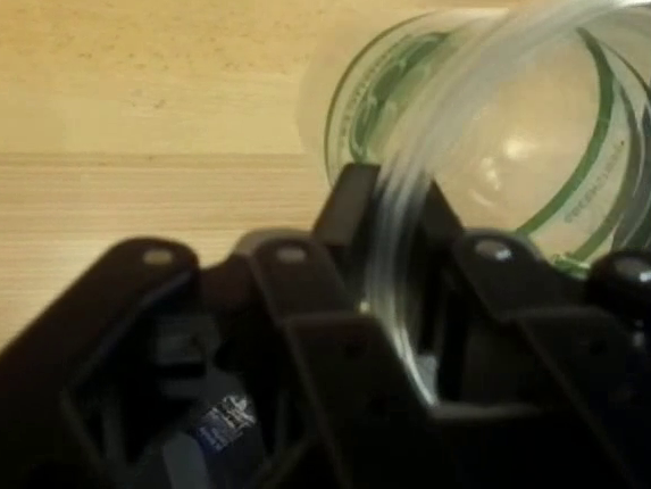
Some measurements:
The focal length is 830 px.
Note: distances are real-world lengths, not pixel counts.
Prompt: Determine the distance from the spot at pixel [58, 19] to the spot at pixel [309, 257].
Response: 30.3cm or so.

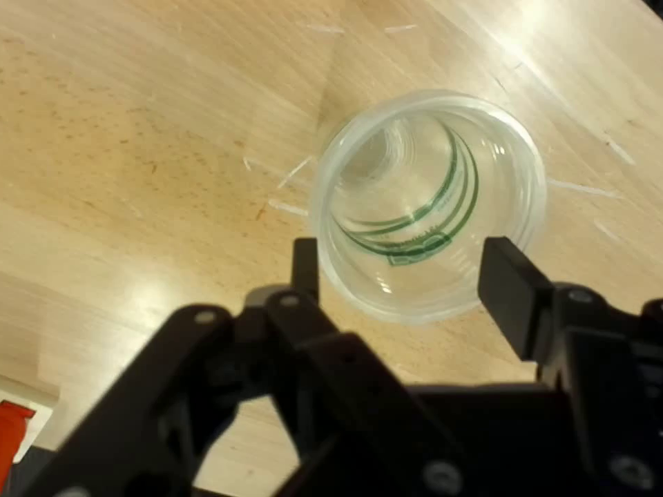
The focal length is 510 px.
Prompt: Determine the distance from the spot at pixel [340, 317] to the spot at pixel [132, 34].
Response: 21.2cm or so.

